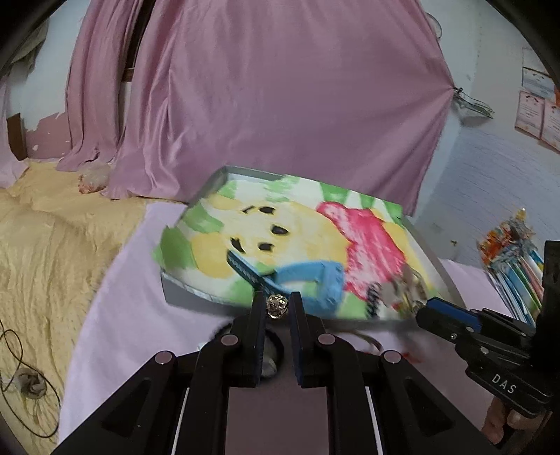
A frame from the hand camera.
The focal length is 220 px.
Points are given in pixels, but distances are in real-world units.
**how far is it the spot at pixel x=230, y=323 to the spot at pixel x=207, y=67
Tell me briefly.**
~92.5 centimetres

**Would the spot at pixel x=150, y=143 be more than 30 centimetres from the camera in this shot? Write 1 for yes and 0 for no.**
1

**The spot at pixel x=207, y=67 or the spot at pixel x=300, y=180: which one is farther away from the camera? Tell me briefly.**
The spot at pixel x=207, y=67 is further away.

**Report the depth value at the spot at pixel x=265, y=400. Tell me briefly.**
Around 12.0 centimetres.

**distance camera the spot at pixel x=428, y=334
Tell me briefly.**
The depth is 19.4 centimetres.

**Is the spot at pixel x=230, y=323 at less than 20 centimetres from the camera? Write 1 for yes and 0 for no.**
1

